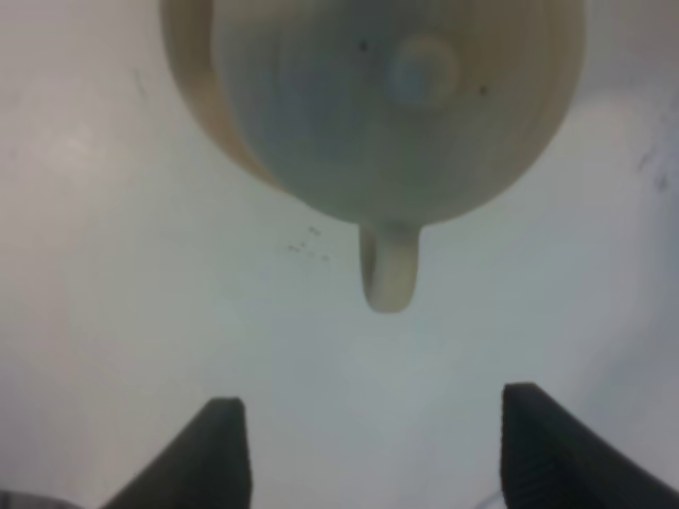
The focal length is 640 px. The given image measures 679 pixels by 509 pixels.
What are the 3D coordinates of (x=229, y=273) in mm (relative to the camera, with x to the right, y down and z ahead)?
(-38, 5, 223)

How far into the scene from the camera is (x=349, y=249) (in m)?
0.224

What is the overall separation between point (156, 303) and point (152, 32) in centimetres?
9.2

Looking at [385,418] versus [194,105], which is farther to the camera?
[385,418]

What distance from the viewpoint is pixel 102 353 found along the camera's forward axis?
0.771 feet

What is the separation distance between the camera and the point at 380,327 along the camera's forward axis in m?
0.242

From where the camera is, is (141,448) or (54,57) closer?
(54,57)

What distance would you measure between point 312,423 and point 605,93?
16.3 centimetres

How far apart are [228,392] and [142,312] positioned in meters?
0.048

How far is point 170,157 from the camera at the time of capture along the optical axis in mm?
201

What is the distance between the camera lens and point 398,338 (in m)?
0.245

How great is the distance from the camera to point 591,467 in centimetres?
8.6

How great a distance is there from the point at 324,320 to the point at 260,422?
0.179 ft

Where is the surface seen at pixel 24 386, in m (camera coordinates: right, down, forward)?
(-0.115, 0.047, 0.239)

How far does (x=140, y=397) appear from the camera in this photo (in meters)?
0.246

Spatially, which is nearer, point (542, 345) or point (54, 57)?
point (54, 57)

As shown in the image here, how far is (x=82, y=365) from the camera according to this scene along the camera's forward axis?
0.776 feet
